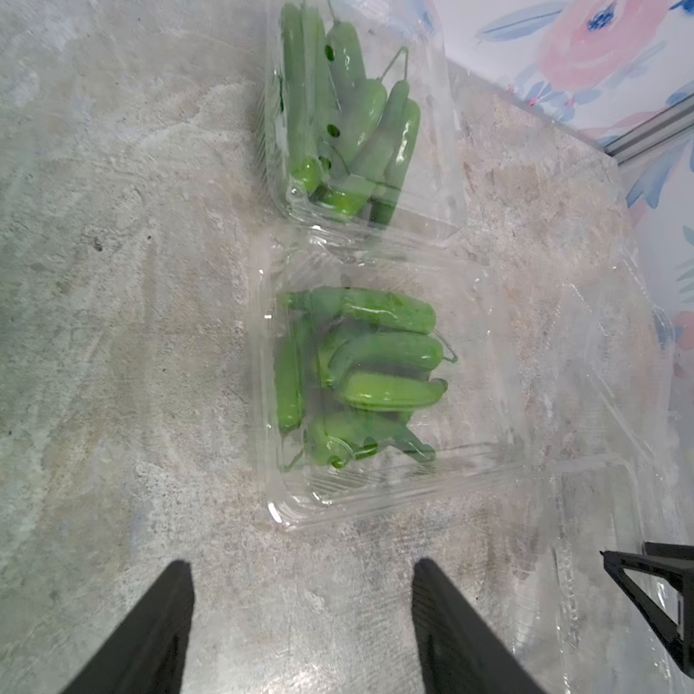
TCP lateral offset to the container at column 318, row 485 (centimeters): 0.9 to the right
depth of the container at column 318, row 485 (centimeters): 23.6
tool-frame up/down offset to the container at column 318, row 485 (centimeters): 8.6 down
